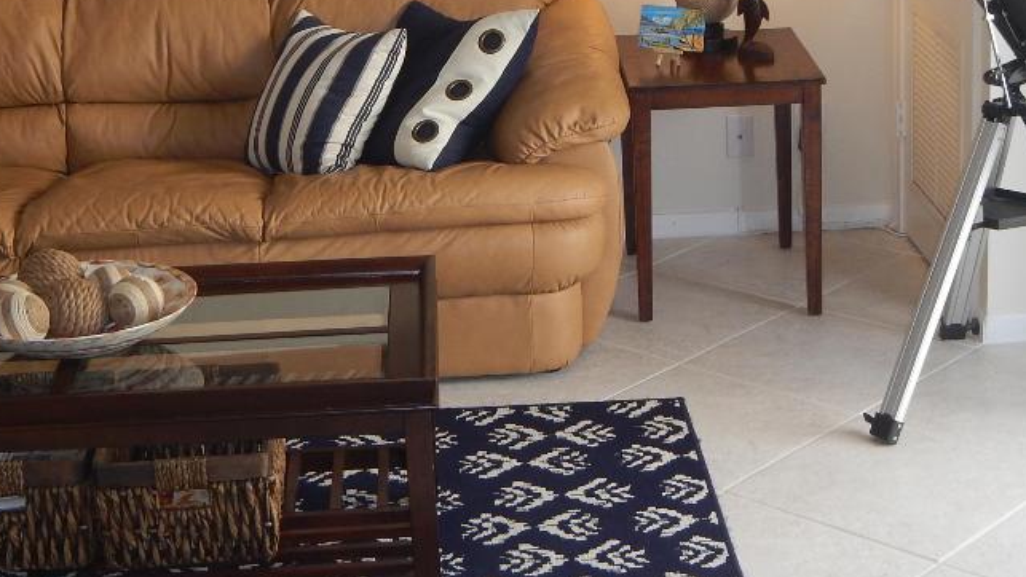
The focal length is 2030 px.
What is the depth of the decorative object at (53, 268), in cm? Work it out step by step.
Endpoints: (17, 271), (81, 271)
Physical size ≈ 11.3 cm
Size in pixels = 81 - 17 = 64 px
Depth = focal length × physical size / size in pixels = 2030 × 11.3 / 64 = 358.4 cm
